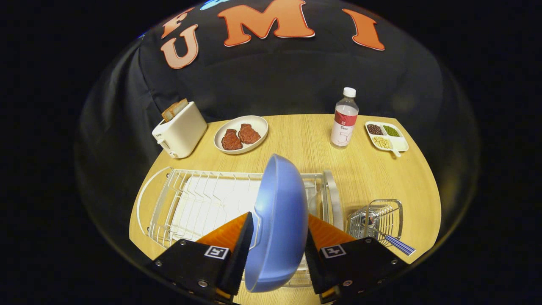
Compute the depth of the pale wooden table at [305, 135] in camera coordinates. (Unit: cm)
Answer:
42.5 centimetres
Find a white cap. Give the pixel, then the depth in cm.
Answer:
[349, 92], 23.7 centimetres
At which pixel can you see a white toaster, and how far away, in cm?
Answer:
[180, 131], 37.5 centimetres
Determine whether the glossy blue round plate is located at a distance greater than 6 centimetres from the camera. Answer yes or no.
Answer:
Yes
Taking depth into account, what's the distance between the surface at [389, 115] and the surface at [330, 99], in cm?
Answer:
33.7 centimetres
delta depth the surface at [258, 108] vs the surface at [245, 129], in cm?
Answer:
13.8 centimetres
